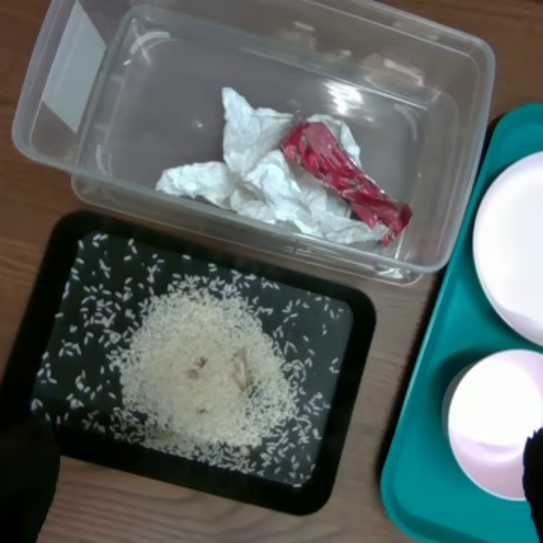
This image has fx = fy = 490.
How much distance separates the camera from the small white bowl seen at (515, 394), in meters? 0.446 meters or so.
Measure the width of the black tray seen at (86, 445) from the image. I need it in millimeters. I'd say 199 millimeters.
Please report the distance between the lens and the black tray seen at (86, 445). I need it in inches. Looks like 16.0 inches.
